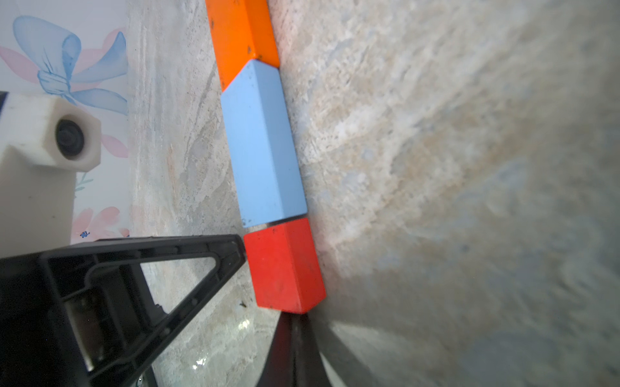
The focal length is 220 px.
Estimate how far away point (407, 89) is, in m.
0.061
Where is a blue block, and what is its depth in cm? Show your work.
Location: (263, 157)
Edges: (244, 67), (276, 220)
Size in pixels = √((276 - 244)² + (220 - 67)²) = 156 px
Real size ≈ 6.0 cm
Depth = focal length · real size / size in pixels = 220 · 6.0 / 156 = 8.5 cm
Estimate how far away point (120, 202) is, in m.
0.412
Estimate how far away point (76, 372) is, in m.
0.084
